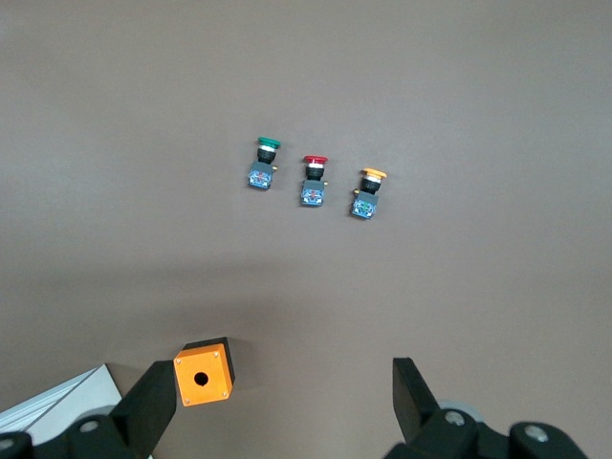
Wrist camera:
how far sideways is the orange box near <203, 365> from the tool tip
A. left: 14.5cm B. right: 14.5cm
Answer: A.
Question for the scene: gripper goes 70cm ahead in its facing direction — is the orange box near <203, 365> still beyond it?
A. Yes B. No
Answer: B.
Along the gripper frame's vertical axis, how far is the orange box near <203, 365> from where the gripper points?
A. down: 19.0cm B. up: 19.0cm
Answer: A.
